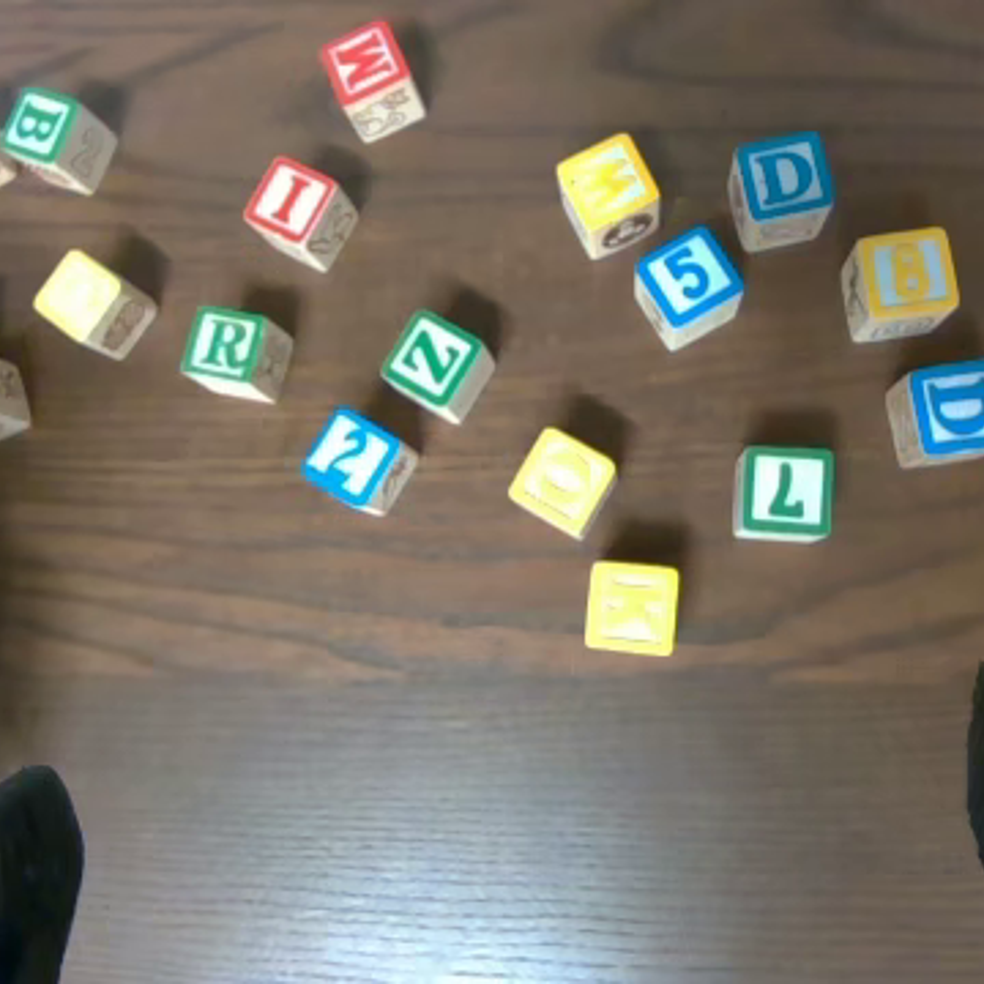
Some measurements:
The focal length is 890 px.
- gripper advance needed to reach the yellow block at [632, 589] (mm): 196
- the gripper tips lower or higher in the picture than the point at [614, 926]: higher
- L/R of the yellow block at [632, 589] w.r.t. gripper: right
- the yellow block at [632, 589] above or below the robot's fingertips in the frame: above
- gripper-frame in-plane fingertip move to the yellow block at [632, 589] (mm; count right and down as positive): (47, 90)
